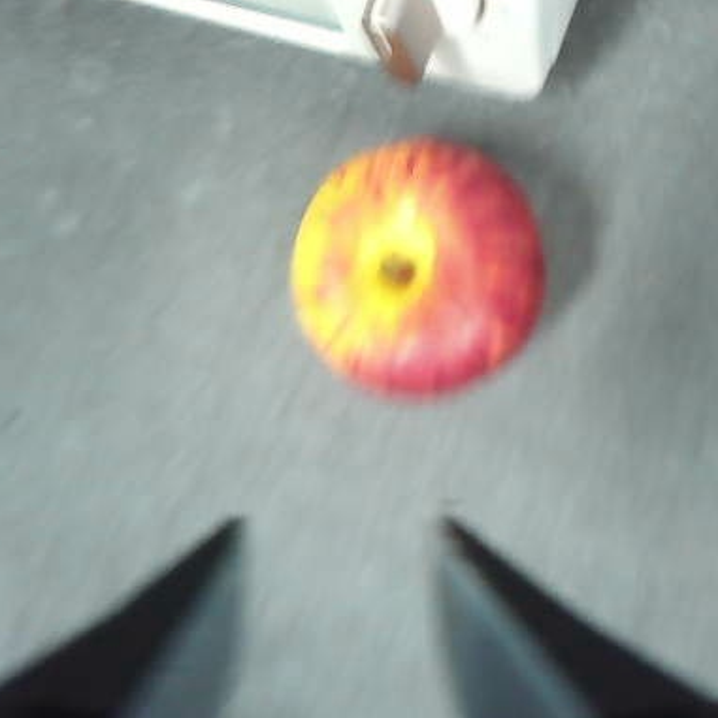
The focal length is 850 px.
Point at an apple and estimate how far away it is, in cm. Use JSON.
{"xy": [417, 266], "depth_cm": 23.1}
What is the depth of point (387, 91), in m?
0.30
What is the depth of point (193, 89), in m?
0.32
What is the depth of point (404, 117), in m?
0.30
